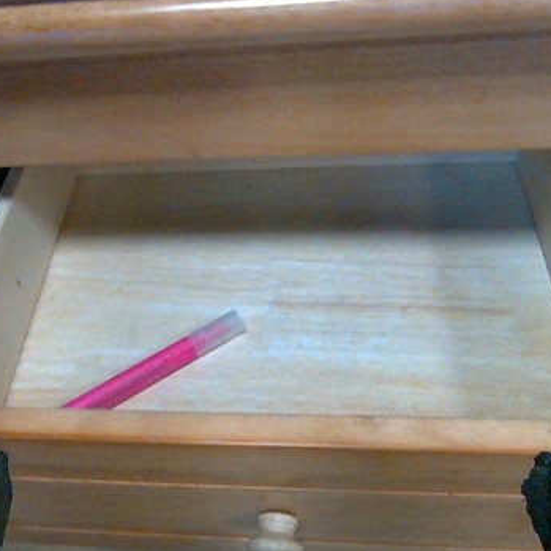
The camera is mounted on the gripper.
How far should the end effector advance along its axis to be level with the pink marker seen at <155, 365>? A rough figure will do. Something like 9 inches.
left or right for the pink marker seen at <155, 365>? I'm going with left.
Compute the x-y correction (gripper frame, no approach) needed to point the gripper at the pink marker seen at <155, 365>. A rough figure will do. You'd move 2 inches left and 5 inches down.
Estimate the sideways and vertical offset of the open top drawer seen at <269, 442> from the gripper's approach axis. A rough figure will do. Go 1 inch right and 3 inches down.
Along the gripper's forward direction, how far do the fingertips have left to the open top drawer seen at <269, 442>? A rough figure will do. Roughly 4 inches ahead of the tips.
